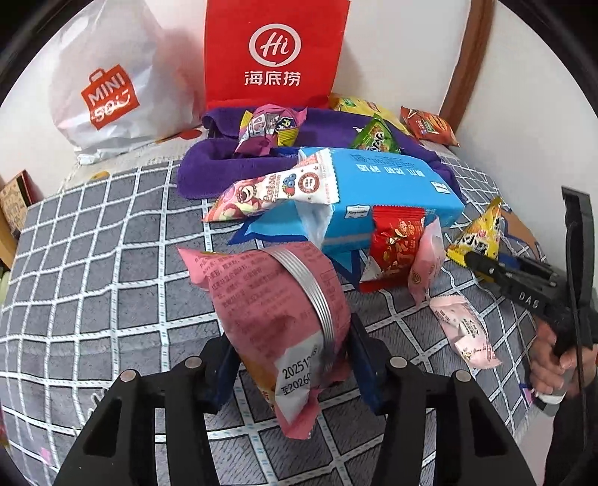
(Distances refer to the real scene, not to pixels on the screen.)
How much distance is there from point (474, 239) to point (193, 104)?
1.510 ft

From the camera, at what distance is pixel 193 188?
8.00 inches

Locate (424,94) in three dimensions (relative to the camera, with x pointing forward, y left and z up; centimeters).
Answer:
(45.9, -37.6, 48.4)

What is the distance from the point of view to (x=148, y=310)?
0.455 ft

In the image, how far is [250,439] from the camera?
97 mm

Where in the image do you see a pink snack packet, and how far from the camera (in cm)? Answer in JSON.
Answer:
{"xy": [269, 298], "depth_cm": 8.1}

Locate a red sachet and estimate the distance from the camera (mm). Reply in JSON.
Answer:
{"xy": [396, 246], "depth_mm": 155}

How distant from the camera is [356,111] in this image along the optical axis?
1.247ft

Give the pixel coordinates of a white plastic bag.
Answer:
[104,86]

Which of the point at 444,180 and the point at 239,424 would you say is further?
the point at 444,180

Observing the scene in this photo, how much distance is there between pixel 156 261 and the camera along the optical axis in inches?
6.44

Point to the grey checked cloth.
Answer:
(93,262)

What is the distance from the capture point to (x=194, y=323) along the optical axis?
5.47 inches

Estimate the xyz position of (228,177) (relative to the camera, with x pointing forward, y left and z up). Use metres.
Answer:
(0.200, 0.062, 0.077)

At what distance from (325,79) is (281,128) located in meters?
0.193

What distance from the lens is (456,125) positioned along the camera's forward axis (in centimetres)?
50.7

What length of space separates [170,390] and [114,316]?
0.119m

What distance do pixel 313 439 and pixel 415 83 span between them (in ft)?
2.467

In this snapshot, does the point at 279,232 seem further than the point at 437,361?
Yes

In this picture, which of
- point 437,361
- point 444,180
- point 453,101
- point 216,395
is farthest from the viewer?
point 453,101

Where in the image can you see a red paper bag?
(276, 52)

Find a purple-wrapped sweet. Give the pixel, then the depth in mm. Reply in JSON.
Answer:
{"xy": [265, 127], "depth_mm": 232}

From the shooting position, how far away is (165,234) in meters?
0.181
